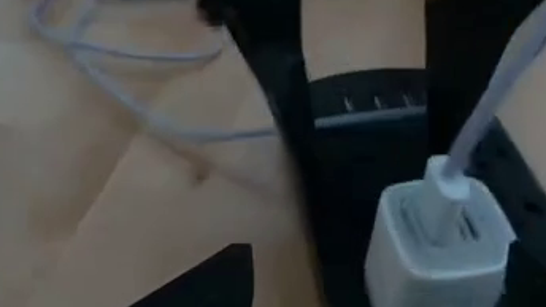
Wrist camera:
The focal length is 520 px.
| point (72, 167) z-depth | 9.6 in |
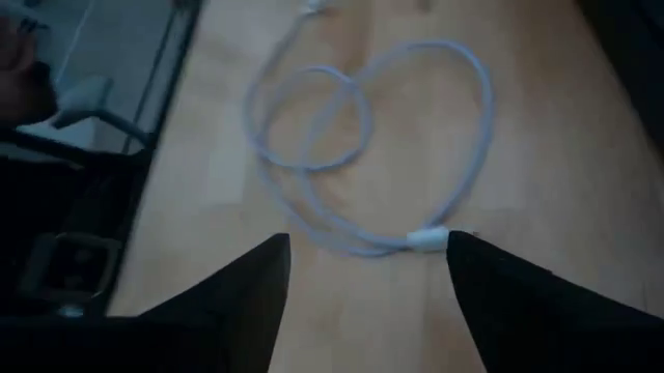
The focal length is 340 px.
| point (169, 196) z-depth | 10.7 in |
